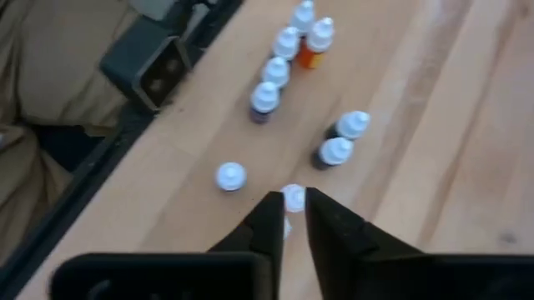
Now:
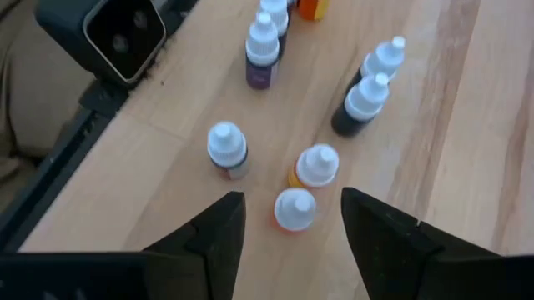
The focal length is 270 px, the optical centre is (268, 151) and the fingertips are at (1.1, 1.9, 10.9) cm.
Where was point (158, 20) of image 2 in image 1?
[184, 62]
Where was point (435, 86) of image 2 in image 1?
[394, 134]
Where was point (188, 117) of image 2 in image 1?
[200, 140]
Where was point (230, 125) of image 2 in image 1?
[235, 166]
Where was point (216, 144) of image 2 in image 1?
[224, 179]
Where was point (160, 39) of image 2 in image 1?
[183, 75]
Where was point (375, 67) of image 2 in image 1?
[345, 129]
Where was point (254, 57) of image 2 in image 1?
[257, 106]
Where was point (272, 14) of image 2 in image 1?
[275, 78]
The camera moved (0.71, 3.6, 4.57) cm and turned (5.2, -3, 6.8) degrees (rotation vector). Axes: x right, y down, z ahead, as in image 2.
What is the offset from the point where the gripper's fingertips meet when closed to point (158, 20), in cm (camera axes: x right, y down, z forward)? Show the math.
In image 1: (184, 62)
Lens distortion: small
With the camera's turn undone = (184, 62) rotated by (-5.2, 3, -6.8) degrees = (193, 99)
Disparity in y = 99 - 20 = 79 px
Pixels from centre = 99 - 151 = -52 px
Depth = (focal length * move down - pixels from centre * move ahead) / disparity = (270 * 3.6 - (-52) * 4.57) / 79 = (972 - (-237.64)) / 79 = 1209.64 / 79 = 15.3 cm
Right of the camera = (x - centre x) * depth / focal length = (158 - 268) * 15.3 / 270 = -6.2 cm
Down from the camera = (y - centre y) * depth / focal length = (20 - 151) * 15.3 / 270 = -7.4 cm
Offset = (right, down, depth) - fingertips = (-6.2, -7.4, 15.3) - (1.1, 1.9, 10.9) = (-7.3, -9.3, 4.4) cm
Between the fingers? no
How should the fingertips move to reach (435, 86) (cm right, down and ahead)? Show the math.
In image 1: (394, 134)
Lens distortion: small
With the camera's turn undone = (394, 134) rotated by (-5.2, 3, -6.8) degrees = (410, 142)
Disparity in y = 142 - 86 = 56 px
Pixels from centre = 142 - 151 = -9 px
Depth = (focal length * move down - pixels from centre * move ahead) / disparity = (270 * 3.6 - (-9) * 4.57) / 56 = (972 - (-41.13)) / 56 = 1013.13 / 56 = 18.1 cm
Right of the camera = (x - centre x) * depth / focal length = (435 - 268) * 18.1 / 270 = 11.2 cm
Down from the camera = (y - centre y) * depth / focal length = (86 - 151) * 18.1 / 270 = -4.4 cm
Offset = (right, down, depth) - fingertips = (11.2, -4.4, 18.1) - (1.1, 1.9, 10.9) = (10.1, -6.3, 7.2) cm
Between the fingers? no
